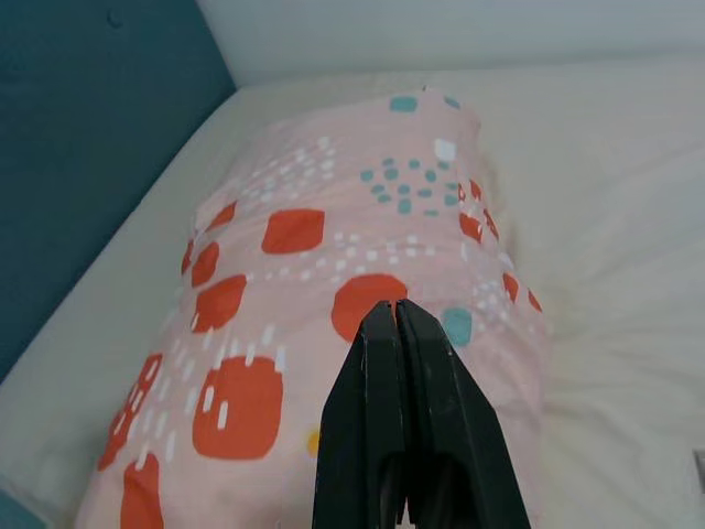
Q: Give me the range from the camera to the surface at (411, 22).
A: 830 millimeters.
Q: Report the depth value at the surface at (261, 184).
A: 475 millimeters.
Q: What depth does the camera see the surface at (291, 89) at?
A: 937 millimeters.
